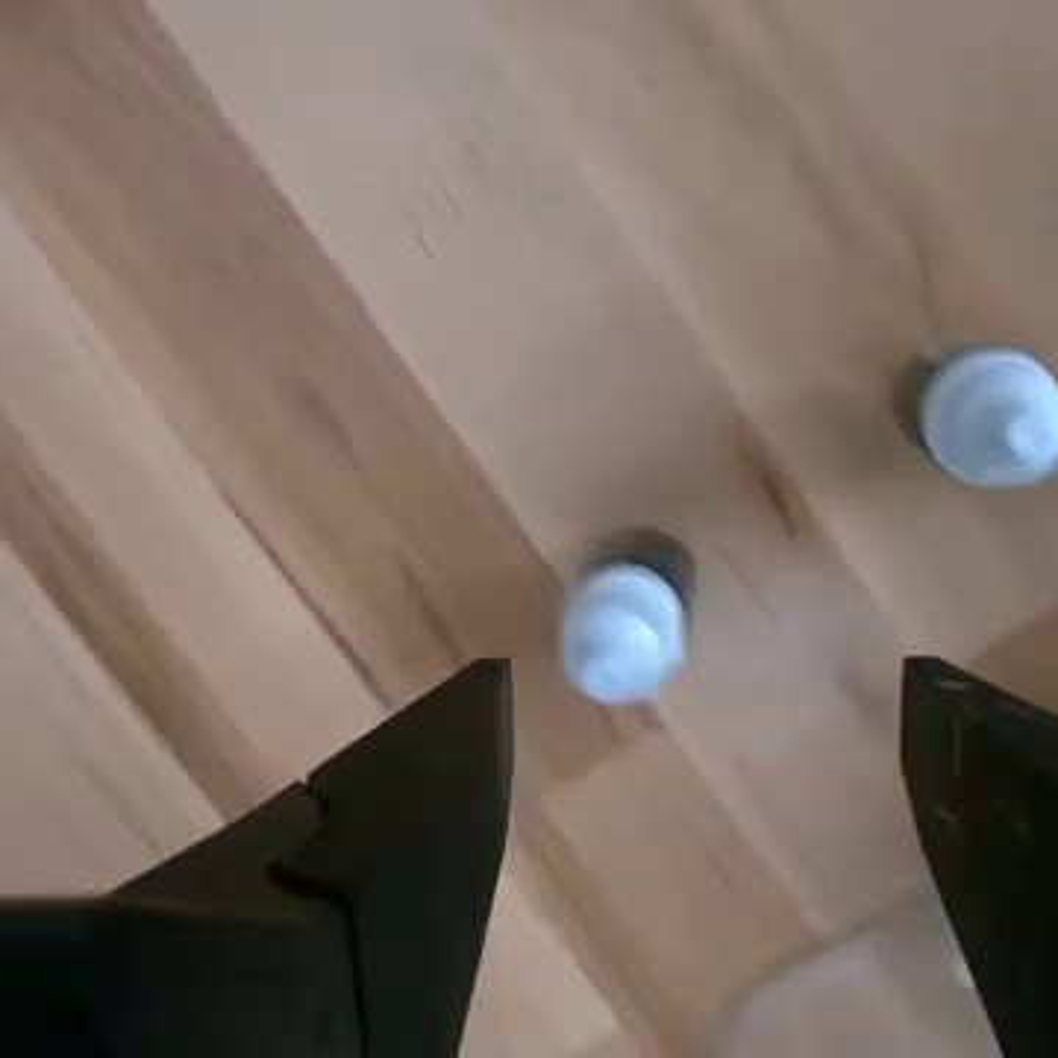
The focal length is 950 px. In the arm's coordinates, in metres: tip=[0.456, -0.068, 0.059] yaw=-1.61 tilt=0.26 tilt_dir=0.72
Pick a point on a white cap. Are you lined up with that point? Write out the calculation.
White cap: at (621, 627)
Going straight down, the gripper lands at: (748, 580)
Error right in the image ≈ -0.015 m
Error up in the image ≈ 0.001 m
Image right, in the arm's axes = (cos(yaw), sin(yaw)) = (cos(-1.61), sin(-1.61)) = (-0.039, -0.999)
Image up, in the arm's axes = (-sin(yaw), cos(yaw)) = (0.999, -0.039)
Move = error right × image right + error up × image up = -0.015 × (-0.039, -0.999) + 0.001 × (0.999, -0.039) = (0.002, 0.015) m
Goal = tip + move = (0.456, -0.068) + (0.002, 0.015) = (0.458, -0.053) m
Distance to move = √(0.002² + 0.015²) = 0.015 m
Lined up (within 0.02 m)? 0.015 < 0.02, so yes
